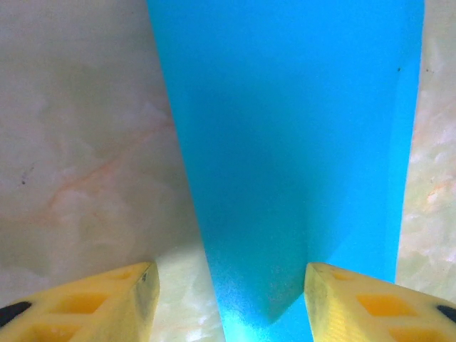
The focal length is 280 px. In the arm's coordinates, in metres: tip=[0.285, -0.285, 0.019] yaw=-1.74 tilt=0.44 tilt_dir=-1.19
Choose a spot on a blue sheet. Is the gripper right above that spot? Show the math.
Blue sheet: pixel (292, 92)
Going straight down, the gripper lands at: (226, 251)
Error right in the image ≈ 0.022 m
Error up in the image ≈ 0.055 m
Image right, in the arm's axes = (cos(yaw), sin(yaw)) = (cos(-1.74), sin(-1.74)) = (-0.168, -0.986)
Image up, in the arm's axes = (-sin(yaw), cos(yaw)) = (0.986, -0.168)
Move = error right × image right + error up × image up = 0.022 × (-0.168, -0.986) + 0.055 × (0.986, -0.168) = (0.051, -0.031) m
Goal = tip + move = (0.285, -0.285) + (0.051, -0.031) = (0.336, -0.316) m
Length of the move = √(0.051² + (-0.031)²) = 0.060 m
Lined up (within 0.02 m)? 0.060 ≥ 0.02, so no
